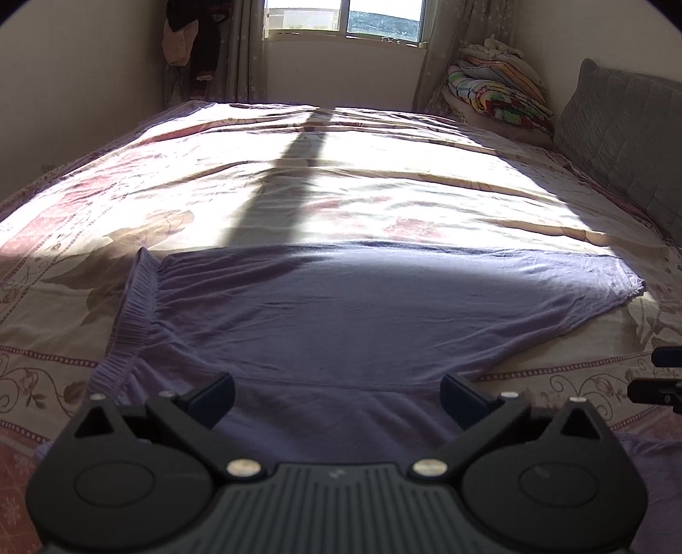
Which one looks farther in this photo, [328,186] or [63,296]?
[328,186]

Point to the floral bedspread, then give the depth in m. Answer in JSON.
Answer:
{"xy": [341, 179], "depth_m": 0.474}

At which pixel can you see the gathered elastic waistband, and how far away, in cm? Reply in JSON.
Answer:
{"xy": [132, 315], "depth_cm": 19.2}

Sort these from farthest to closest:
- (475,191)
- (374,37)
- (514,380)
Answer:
(374,37)
(475,191)
(514,380)

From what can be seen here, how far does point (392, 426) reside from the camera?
16.5 cm

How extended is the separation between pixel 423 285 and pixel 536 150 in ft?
5.25

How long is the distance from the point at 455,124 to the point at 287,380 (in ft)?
5.04

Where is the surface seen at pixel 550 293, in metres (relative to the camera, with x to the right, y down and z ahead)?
(0.239, -0.007, 0.298)

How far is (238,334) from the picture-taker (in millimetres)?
211

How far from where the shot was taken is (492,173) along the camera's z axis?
0.68 m

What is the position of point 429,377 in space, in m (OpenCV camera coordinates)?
(0.059, 0.050, 0.194)

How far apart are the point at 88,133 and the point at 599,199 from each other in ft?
7.98

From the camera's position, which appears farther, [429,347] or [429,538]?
[429,347]

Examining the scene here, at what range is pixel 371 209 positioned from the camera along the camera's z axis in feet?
1.31

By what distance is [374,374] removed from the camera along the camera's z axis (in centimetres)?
19.5

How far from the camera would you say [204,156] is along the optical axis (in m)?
0.56

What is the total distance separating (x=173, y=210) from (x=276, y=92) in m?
2.26

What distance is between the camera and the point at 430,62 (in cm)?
183.3

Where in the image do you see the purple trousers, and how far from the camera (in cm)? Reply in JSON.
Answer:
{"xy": [341, 307], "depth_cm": 24.5}

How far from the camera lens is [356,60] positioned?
6.225 feet
